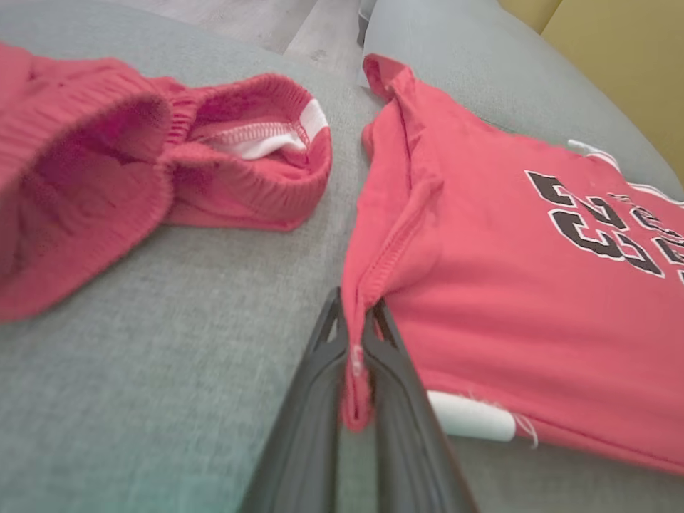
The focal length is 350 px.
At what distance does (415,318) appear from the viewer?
4.86 inches

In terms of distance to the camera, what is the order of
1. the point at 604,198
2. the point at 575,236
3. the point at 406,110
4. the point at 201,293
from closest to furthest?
the point at 201,293
the point at 575,236
the point at 406,110
the point at 604,198

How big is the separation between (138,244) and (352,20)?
82.04 inches

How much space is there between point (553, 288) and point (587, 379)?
4.3 cm

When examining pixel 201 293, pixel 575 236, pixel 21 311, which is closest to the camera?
pixel 21 311

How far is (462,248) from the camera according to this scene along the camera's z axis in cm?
14.7

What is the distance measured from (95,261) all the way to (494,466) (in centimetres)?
14.3

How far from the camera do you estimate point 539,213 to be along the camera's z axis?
196 millimetres

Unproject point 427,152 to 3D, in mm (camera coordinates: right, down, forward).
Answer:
(46, -55, 186)

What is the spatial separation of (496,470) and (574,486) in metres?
0.03

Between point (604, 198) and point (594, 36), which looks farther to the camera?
point (594, 36)

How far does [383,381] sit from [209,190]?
0.309 feet

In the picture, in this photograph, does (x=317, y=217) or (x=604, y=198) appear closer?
(x=317, y=217)

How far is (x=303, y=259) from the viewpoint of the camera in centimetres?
14.0

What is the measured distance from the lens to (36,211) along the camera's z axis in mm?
111

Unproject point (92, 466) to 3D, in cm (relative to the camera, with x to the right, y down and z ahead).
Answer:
(-6.1, 5.2, 8.3)

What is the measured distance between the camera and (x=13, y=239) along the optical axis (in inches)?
3.93

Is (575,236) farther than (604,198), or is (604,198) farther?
(604,198)

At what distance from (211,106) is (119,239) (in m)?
0.07

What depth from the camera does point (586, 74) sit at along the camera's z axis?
97.1cm

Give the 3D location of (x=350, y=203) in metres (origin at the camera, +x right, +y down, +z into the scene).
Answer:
(0.005, -0.026, 0.172)

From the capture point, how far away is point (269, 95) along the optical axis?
0.17 metres

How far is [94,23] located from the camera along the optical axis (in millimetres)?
244
